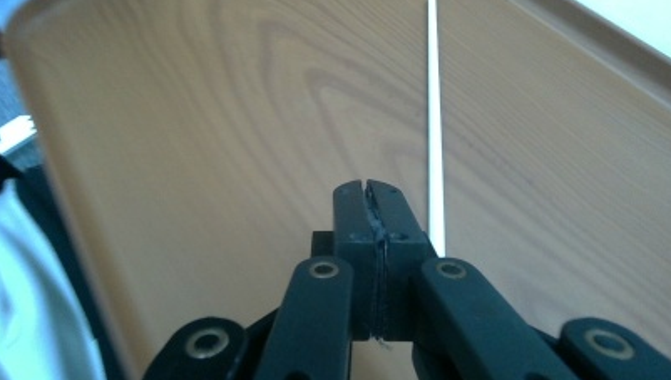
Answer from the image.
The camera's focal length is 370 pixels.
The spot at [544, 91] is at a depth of 18 cm.
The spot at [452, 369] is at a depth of 6 cm.
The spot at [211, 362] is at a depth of 5 cm.
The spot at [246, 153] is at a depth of 18 cm.
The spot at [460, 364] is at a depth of 5 cm.
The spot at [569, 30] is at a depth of 19 cm.
